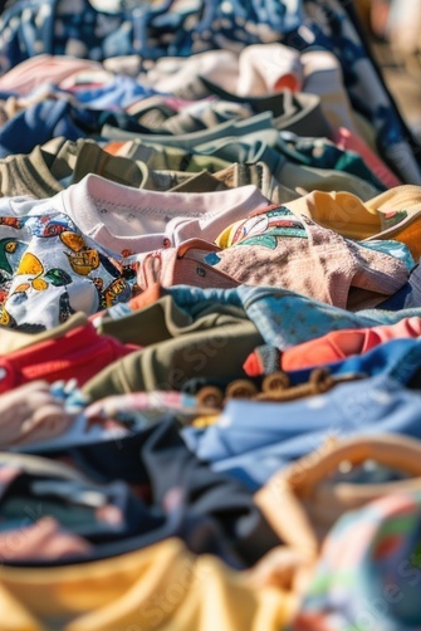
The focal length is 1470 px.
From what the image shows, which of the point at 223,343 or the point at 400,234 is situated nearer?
the point at 223,343

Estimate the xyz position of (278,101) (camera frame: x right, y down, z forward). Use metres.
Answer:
(0.13, -0.42, 2.84)

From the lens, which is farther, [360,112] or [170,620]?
[360,112]

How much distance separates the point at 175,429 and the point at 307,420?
0.14m

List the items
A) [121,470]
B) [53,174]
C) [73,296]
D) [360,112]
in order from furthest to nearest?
1. [360,112]
2. [53,174]
3. [73,296]
4. [121,470]

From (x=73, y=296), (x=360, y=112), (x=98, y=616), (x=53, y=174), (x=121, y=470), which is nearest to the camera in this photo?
(x=98, y=616)

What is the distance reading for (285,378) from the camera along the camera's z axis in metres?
1.69

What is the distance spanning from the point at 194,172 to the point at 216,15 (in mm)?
1016

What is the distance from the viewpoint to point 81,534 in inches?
54.1

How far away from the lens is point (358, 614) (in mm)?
1209

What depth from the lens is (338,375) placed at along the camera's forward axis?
165cm

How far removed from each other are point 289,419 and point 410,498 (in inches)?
11.7

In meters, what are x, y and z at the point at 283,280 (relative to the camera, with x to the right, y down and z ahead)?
(0.10, -0.05, 2.00)

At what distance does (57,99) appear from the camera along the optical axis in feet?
8.97

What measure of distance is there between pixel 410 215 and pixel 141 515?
3.11 feet

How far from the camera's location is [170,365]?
5.60 feet

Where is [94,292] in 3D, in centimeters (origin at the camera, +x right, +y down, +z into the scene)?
(-16, -3, 202)

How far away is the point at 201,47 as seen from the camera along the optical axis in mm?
3394

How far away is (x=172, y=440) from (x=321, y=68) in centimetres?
166

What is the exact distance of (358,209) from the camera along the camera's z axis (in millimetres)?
2289

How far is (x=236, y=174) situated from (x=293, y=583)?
48.5 inches

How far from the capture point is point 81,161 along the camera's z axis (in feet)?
7.86

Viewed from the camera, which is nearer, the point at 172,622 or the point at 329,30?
the point at 172,622
